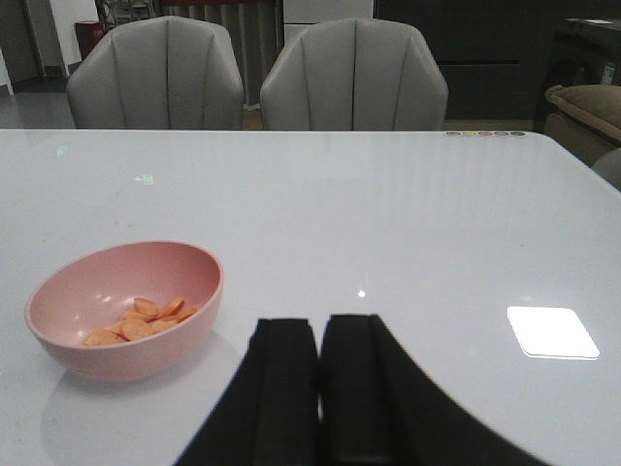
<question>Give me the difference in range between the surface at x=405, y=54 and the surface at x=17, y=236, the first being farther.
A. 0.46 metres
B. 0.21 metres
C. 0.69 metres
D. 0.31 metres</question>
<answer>C.</answer>
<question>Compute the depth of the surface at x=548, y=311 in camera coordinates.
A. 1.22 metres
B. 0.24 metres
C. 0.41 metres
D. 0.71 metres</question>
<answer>C.</answer>
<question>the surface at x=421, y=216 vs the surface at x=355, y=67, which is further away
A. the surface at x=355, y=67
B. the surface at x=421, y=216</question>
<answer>A.</answer>
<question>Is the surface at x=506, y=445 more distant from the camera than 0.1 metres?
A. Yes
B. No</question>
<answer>B.</answer>
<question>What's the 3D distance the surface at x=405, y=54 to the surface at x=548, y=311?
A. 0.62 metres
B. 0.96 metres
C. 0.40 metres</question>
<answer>B.</answer>
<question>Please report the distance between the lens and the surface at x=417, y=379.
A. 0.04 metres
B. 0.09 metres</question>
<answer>B.</answer>
